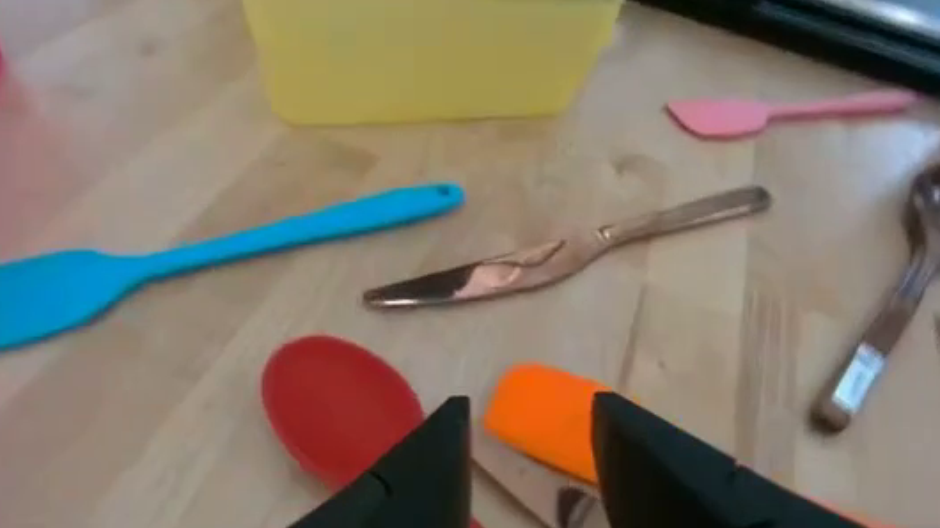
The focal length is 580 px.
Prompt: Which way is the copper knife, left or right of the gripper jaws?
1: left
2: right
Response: 2

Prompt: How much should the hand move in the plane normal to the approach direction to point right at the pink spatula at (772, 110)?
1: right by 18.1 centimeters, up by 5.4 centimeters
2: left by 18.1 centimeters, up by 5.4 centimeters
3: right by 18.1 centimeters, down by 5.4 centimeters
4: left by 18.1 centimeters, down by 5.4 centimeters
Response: 1

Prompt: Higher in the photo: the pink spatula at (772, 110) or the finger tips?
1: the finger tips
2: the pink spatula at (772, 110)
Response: 2

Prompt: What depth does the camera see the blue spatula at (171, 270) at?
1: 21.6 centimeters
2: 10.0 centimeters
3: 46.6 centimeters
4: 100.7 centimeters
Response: 1

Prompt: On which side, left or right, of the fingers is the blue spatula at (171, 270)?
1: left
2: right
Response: 1

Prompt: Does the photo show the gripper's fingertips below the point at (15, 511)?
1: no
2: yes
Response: 1

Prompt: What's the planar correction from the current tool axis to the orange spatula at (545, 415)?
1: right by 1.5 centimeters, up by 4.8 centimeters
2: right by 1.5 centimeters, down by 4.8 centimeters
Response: 2

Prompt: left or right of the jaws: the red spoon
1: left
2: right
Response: 1

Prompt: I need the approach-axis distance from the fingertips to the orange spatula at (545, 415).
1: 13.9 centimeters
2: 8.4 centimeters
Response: 2

